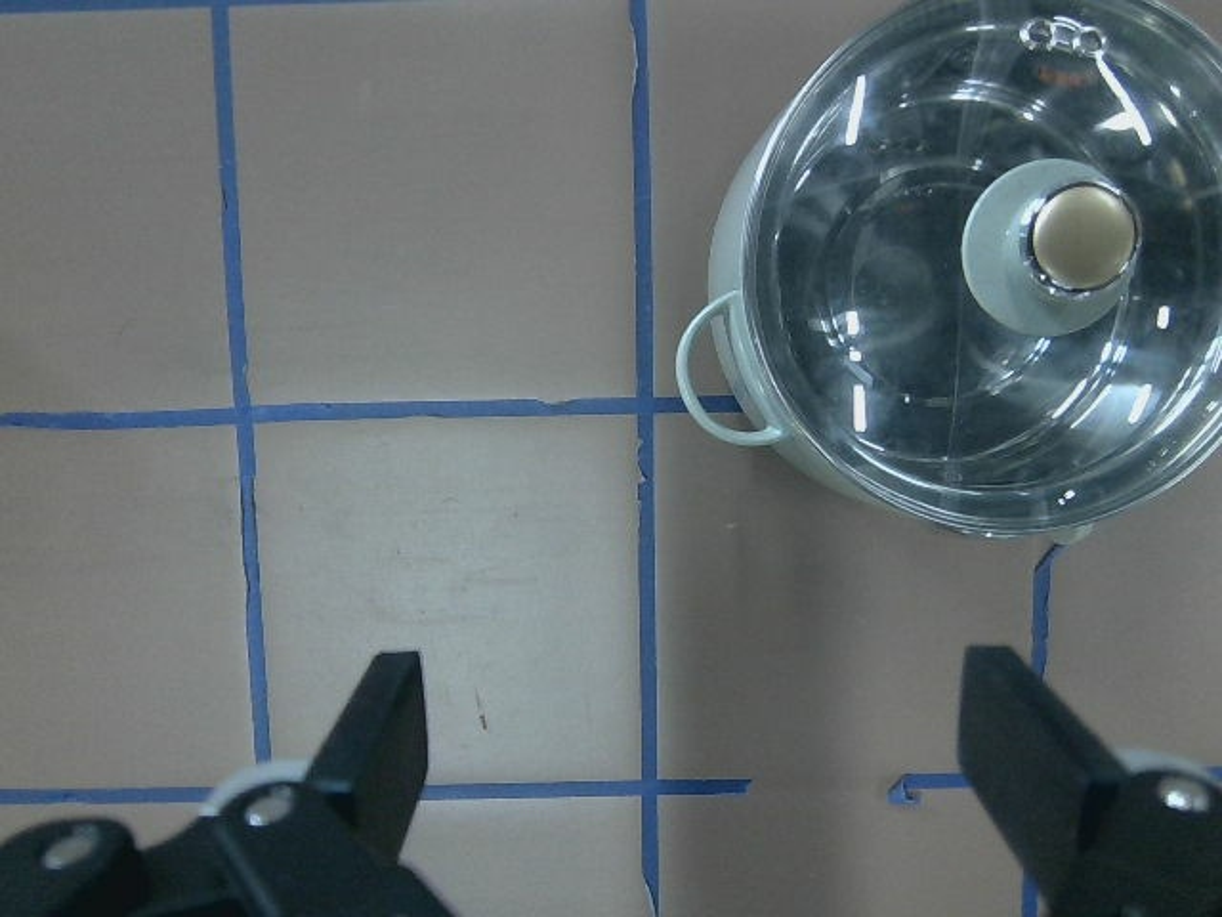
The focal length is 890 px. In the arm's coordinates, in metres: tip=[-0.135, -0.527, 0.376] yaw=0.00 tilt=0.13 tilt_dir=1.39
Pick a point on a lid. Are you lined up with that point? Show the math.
Lid: at (982, 287)
Going straight down, the gripper lands at: (645, 473)
Error right in the image ≈ 0.131 m
Error up in the image ≈ 0.089 m
Image right, in the arm's axes = (cos(yaw), sin(yaw)) = (cos(0.00), sin(0.00)) = (1.000, 0.000)
Image up, in the arm's axes = (-sin(yaw), cos(yaw)) = (0.000, 1.000)
Move = error right × image right + error up × image up = 0.131 × (1.000, 0.000) + 0.089 × (0.000, 1.000) = (0.131, 0.089) m
Goal = tip + move = (-0.135, -0.527) + (0.131, 0.089) = (-0.004, -0.438) m
Length of the move = √(0.131² + 0.089²) = 0.158 m
Lined up (within 0.02 m)? 0.158 ≥ 0.02, so no
